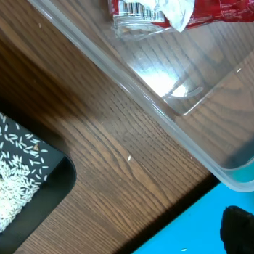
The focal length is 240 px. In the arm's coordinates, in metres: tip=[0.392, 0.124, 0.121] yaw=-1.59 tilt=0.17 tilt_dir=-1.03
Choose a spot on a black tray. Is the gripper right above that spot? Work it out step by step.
Black tray: pixel (51, 181)
Where the gripper would land: (89, 119)
Error right in the picture: about -0.036 m
Error up in the picture: about -0.056 m
Picture right, in the arm's axes = (cos(yaw), sin(yaw)) = (cos(-1.59), sin(-1.59)) = (-0.019, -1.000)
Picture up, in the arm's axes = (-sin(yaw), cos(yaw)) = (1.000, -0.019)
Move = error right * picture right + error up * picture up = -0.036 * (-0.019, -1.000) + (-0.056) * (1.000, -0.019) = (-0.055, 0.037) m
Goal = tip + move = (0.392, 0.124) + (-0.055, 0.037) = (0.337, 0.161) m
Distance to move = sqrt((-0.055)^2 + 0.037^2) = 0.066 m
Lined up (within 0.02 m)? 0.066 >= 0.02, so no
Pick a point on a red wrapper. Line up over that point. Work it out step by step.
Red wrapper: pixel (205, 11)
Where the gripper would land: (89, 119)
Error right in the picture: about 0.078 m
Error up in the picture: about 0.087 m
Picture right, in the arm's axes = (cos(yaw), sin(yaw)) = (cos(-1.59), sin(-1.59)) = (-0.019, -1.000)
Picture up, in the arm's axes = (-sin(yaw), cos(yaw)) = (1.000, -0.019)
Move = error right * picture right + error up * picture up = 0.078 * (-0.019, -1.000) + 0.087 * (1.000, -0.019) = (0.086, -0.080) m
Goal = tip + move = (0.392, 0.124) + (0.086, -0.080) = (0.478, 0.044) m
Distance to move = sqrt(0.086^2 + (-0.080)^2) = 0.117 m
Lined up before the move (within 0.02 m)? 0.117 >= 0.02, so no
